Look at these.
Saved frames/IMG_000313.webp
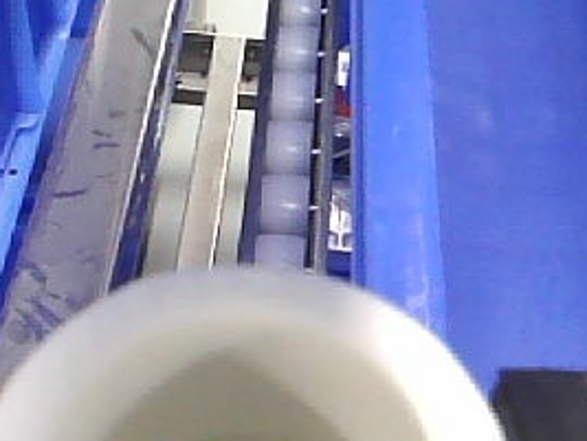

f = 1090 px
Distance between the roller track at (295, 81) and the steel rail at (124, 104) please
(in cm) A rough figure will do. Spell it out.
Ten centimetres
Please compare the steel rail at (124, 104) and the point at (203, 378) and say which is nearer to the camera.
The point at (203, 378)
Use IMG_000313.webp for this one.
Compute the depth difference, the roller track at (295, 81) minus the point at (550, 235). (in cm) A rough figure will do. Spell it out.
Eight centimetres
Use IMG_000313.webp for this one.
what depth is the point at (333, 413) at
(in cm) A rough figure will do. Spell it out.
Ten centimetres
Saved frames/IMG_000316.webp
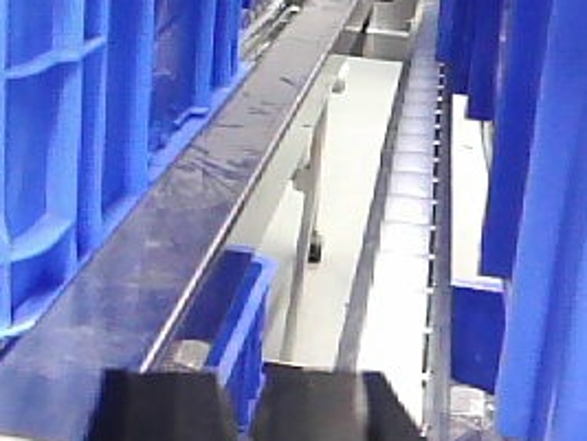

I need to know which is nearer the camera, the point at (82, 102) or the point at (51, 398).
The point at (51, 398)
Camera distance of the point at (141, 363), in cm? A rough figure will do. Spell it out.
Thirty centimetres
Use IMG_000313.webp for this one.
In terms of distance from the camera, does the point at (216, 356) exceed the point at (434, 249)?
No
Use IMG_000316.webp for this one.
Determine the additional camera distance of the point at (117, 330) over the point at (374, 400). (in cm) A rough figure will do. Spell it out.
Twenty-one centimetres
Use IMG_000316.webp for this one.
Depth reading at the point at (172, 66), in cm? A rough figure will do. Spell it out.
Forty-nine centimetres
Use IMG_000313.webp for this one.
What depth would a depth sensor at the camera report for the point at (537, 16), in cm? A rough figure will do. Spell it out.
Fifty-four centimetres
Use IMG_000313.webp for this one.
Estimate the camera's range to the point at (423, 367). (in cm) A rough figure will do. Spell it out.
Nine centimetres
